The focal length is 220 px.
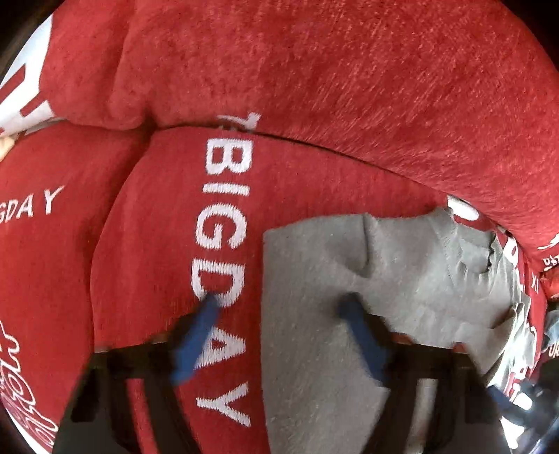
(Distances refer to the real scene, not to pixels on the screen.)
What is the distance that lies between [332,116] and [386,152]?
6.8cm

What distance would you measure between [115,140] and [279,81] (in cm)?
19.8

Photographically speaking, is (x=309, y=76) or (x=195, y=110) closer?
(x=309, y=76)

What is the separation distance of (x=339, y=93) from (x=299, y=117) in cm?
4.3

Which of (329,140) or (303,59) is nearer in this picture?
(303,59)

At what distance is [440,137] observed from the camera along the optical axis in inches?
5.59

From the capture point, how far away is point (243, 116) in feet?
0.56

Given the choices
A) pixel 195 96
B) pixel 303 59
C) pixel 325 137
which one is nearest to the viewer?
pixel 303 59

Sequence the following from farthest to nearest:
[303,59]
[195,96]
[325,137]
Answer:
1. [325,137]
2. [195,96]
3. [303,59]

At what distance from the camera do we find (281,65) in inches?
4.71

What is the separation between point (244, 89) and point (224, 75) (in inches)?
0.82

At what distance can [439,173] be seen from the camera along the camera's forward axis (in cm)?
18.5

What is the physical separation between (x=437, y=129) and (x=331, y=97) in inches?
3.97

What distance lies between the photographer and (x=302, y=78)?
5.02 inches

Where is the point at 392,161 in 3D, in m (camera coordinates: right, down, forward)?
(0.116, -0.079, 0.192)

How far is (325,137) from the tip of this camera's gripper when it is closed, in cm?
14.5

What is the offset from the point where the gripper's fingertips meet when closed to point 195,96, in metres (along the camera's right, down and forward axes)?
(-0.074, -0.158, 0.017)

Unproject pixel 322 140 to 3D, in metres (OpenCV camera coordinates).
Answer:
(0.039, -0.092, 0.188)

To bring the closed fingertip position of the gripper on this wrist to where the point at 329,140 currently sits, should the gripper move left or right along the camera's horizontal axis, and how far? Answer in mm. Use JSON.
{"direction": "right", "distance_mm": 46}

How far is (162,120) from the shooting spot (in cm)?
17.3

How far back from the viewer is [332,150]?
0.20 m

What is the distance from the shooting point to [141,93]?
0.14 meters

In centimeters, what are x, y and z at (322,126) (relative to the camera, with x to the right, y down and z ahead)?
(3.7, -9.9, 17.1)

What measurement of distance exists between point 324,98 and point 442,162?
0.466 ft

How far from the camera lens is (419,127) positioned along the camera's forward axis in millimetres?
143

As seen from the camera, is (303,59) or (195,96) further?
(195,96)
